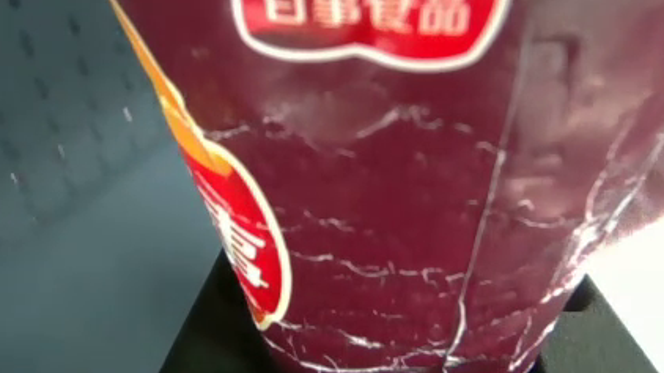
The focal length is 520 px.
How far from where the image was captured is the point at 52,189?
0.990 feet

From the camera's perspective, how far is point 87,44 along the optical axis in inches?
10.67

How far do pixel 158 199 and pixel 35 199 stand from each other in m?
0.069

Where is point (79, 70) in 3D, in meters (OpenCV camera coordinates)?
(-0.133, -0.062, 0.274)

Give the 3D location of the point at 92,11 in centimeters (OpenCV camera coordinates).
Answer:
(-12.1, -8.9, 26.1)

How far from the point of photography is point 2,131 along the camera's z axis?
25.4 centimetres

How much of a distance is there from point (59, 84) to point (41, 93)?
10 mm

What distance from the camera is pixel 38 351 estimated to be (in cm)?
26.3

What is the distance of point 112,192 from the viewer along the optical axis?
1.081 feet

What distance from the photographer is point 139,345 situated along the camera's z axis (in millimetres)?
275

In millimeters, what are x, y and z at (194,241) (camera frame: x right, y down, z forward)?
(-84, 34, 323)

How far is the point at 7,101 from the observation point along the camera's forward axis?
0.813 ft

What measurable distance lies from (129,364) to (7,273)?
0.281ft

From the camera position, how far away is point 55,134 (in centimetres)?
28.4

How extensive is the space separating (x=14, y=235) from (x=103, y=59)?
0.112 metres

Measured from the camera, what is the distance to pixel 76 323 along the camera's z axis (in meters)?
0.275

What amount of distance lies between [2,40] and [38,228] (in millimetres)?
118

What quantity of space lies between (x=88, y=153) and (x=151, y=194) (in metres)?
0.045
